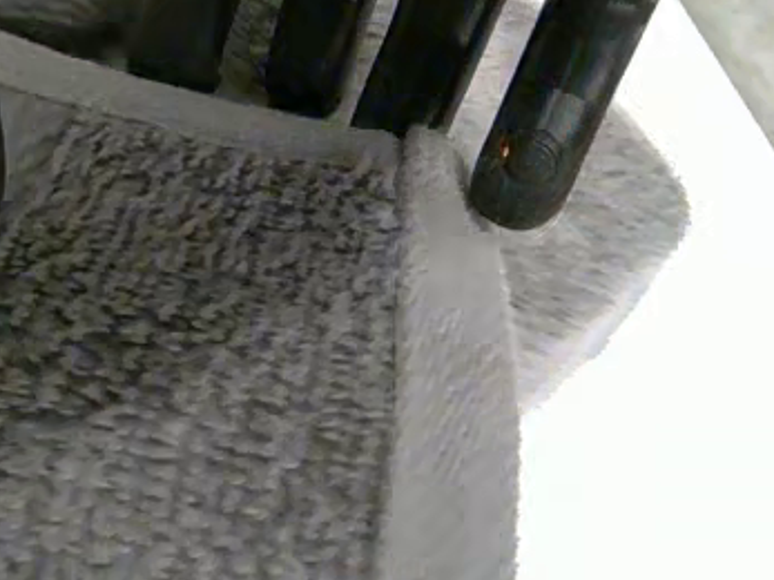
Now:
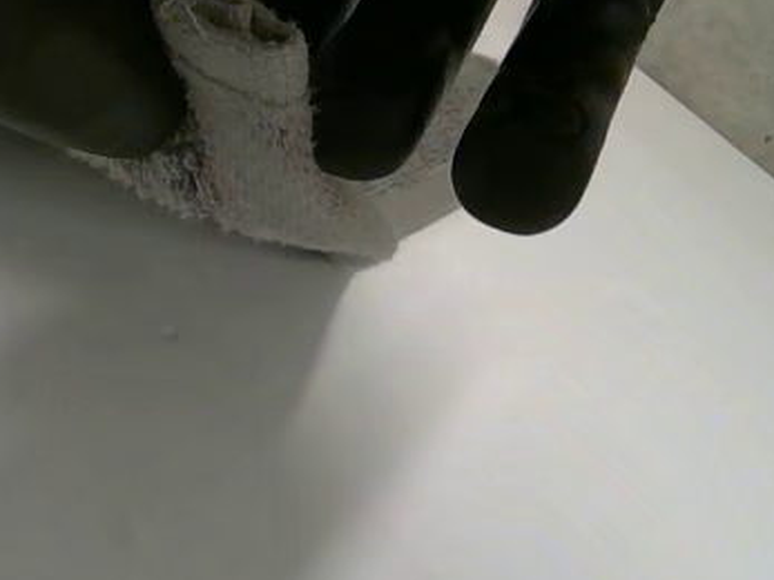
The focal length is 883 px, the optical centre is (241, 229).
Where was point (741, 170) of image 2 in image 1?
out of view
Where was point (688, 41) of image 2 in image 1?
out of view
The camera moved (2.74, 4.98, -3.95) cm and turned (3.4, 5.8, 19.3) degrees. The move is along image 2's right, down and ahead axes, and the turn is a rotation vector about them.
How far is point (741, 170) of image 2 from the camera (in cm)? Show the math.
Same point in image 1: out of view, so can't triangulate
Depth ≈ 59.7 cm
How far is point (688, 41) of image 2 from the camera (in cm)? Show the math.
Same point in image 1: out of view, so can't triangulate
Depth ≈ 62.8 cm
